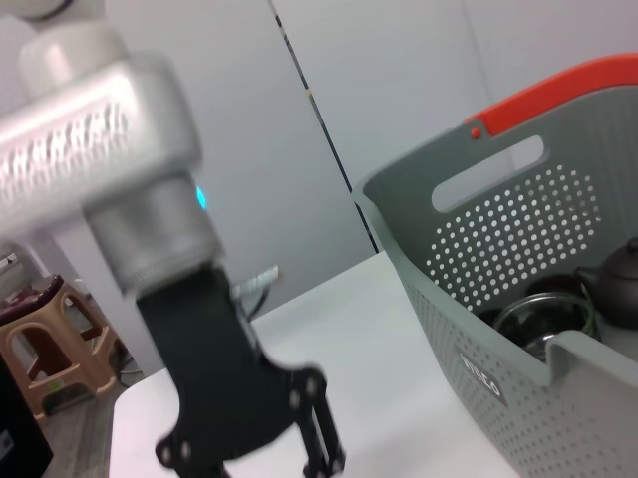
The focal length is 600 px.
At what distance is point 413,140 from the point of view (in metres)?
0.866

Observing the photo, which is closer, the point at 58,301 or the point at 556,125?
the point at 556,125

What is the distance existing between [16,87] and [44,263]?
294.7 cm

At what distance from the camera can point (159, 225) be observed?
30.8cm

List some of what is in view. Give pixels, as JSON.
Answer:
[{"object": "bin", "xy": [498, 330]}]

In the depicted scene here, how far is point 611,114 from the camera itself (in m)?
0.529

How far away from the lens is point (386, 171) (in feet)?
1.636

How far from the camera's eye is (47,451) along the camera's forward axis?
0.918m

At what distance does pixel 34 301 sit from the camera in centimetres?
232.9

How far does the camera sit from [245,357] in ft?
1.060

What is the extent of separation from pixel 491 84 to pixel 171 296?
649mm

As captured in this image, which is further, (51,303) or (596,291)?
(51,303)

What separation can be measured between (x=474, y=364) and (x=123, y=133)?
0.239 m

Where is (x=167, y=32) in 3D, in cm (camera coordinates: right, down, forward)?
(-19.4, -26.1, 75.3)

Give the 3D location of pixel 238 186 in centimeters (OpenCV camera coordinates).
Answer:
(-11.8, -7.7, 82.8)

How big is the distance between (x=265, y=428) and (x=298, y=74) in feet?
1.894

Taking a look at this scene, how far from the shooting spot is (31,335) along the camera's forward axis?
2464 millimetres

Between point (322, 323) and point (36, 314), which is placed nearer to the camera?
point (322, 323)
